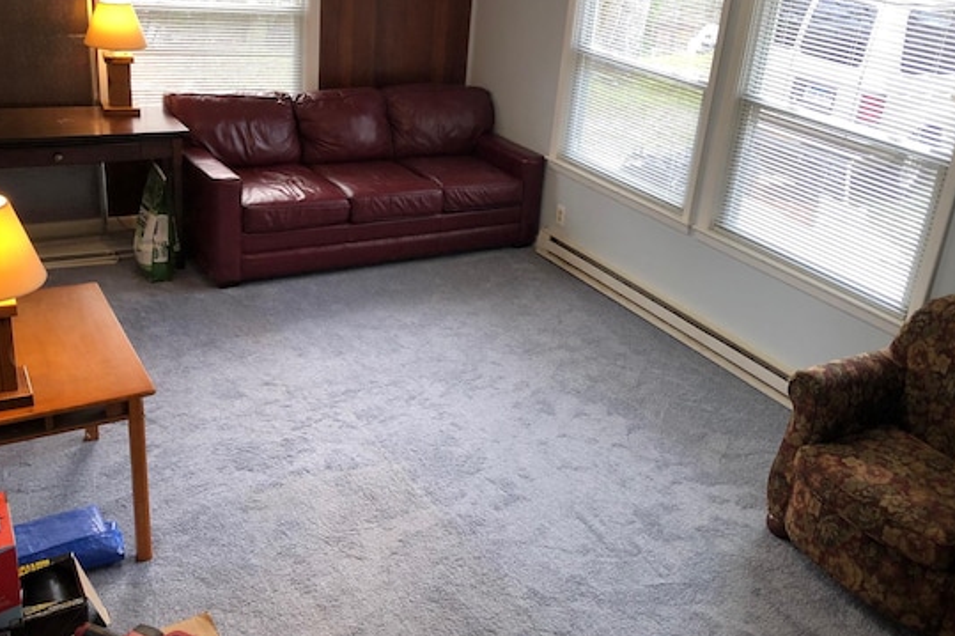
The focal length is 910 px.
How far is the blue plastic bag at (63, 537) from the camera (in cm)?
260.9
